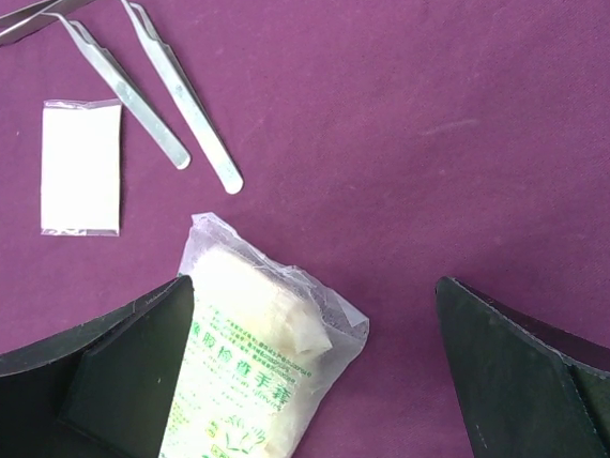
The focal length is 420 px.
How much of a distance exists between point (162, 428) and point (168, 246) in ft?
0.344

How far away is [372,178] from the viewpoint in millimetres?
167

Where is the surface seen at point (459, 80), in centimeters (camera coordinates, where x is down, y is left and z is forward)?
(-5.4, -5.7, 15.3)

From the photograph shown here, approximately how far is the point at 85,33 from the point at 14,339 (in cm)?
18.5

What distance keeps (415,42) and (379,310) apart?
105 millimetres

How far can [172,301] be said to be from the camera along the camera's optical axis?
0.128 meters

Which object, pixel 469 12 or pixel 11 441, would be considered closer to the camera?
pixel 11 441

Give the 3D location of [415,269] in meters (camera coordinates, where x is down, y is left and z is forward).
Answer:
(0.015, -0.043, 0.160)

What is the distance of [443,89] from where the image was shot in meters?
0.156

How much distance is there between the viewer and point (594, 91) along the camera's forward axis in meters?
0.135

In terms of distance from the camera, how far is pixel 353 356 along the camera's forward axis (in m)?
0.159

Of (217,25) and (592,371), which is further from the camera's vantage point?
(217,25)

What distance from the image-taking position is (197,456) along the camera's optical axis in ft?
0.564

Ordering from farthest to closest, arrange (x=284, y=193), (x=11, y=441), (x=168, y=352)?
1. (x=284, y=193)
2. (x=168, y=352)
3. (x=11, y=441)

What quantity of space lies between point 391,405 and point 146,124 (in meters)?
0.172

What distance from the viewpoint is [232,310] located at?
0.165 m

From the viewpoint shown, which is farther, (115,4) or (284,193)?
(115,4)

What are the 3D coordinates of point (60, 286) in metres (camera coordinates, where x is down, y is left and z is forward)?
(0.033, 0.139, 0.241)

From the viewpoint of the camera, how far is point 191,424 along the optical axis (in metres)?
0.172

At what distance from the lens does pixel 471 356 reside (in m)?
0.114

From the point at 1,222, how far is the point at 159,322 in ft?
0.678

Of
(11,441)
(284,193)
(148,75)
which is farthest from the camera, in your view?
(148,75)

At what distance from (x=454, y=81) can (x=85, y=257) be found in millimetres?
205
